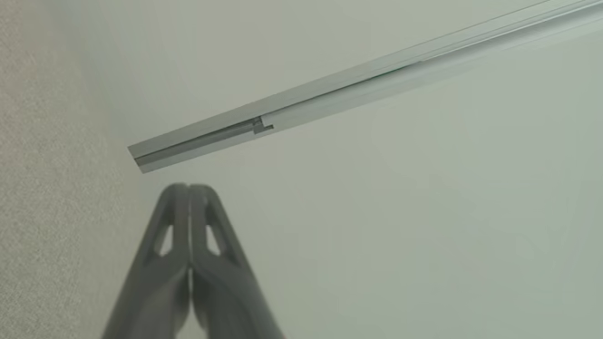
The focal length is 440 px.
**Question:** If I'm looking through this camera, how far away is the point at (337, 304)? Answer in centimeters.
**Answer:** 105.7 centimetres

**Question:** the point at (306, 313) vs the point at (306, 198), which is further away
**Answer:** the point at (306, 313)

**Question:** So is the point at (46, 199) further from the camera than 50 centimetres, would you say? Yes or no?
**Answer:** no

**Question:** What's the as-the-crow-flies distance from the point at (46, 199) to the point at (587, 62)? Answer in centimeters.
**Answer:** 84.3 centimetres

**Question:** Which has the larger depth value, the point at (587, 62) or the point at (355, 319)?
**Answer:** the point at (355, 319)

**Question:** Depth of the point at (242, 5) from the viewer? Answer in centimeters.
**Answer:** 65.1 centimetres

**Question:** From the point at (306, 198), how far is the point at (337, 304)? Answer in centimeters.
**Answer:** 31.9 centimetres

